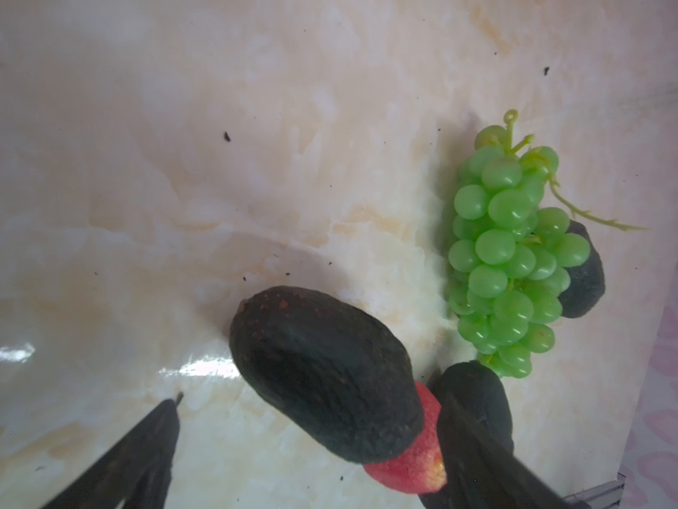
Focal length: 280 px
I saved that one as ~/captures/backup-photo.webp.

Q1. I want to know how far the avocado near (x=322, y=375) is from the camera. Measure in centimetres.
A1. 10.1

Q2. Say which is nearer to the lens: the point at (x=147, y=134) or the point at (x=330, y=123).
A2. point at (x=147, y=134)

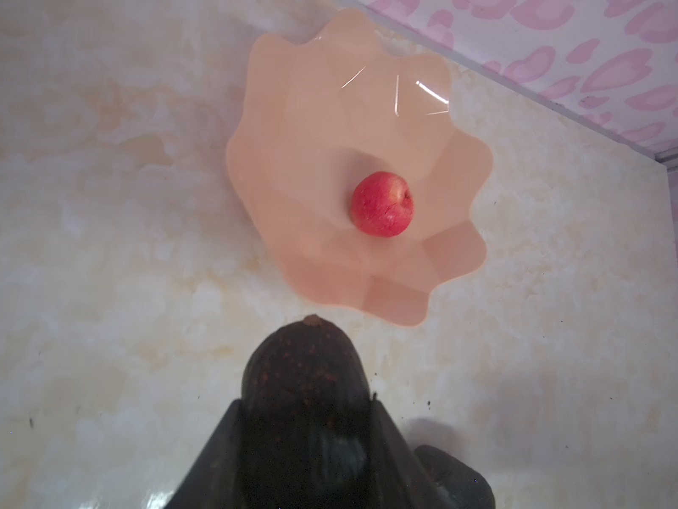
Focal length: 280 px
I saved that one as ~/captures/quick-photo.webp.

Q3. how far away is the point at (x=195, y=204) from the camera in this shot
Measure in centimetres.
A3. 23.3

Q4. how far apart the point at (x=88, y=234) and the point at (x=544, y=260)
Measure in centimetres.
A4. 52.1

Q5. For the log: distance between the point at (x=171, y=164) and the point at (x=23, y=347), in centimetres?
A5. 16.2

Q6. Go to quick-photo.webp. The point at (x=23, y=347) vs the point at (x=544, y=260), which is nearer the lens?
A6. point at (x=23, y=347)

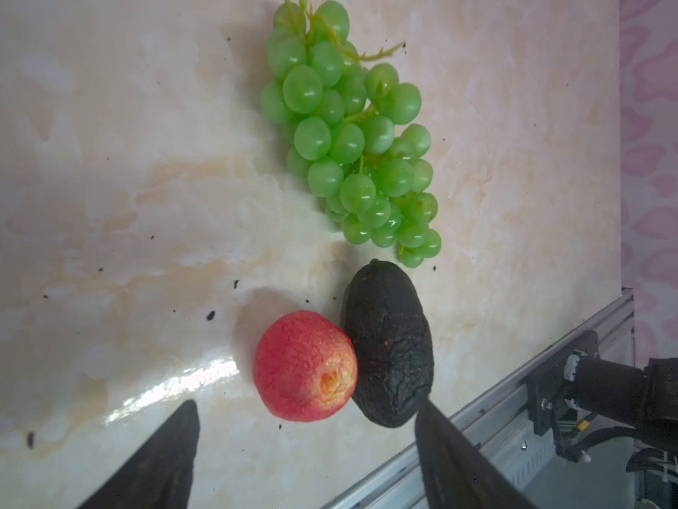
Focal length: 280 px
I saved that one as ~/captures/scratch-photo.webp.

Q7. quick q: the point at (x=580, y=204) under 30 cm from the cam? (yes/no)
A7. No.

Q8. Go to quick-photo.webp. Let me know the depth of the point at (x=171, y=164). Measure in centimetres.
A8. 22.8

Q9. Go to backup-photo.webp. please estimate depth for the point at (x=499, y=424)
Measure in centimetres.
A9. 18.4

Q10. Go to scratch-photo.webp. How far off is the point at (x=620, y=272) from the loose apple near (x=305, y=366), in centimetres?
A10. 67.2

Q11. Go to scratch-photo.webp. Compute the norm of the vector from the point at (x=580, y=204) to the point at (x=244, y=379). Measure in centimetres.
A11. 51.2

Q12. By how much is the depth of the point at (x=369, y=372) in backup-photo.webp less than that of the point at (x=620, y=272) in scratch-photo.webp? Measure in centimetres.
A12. 46.3

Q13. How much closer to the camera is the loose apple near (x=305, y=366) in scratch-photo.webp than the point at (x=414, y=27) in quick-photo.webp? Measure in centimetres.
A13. 26.3

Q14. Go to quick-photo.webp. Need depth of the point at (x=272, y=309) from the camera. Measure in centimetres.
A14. 25.2

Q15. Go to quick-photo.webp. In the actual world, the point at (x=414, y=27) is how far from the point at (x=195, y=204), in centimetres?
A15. 36.9

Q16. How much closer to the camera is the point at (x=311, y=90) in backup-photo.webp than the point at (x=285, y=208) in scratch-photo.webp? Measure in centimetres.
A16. 3.9

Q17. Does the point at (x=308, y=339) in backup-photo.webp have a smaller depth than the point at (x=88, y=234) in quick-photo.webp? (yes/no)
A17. Yes.

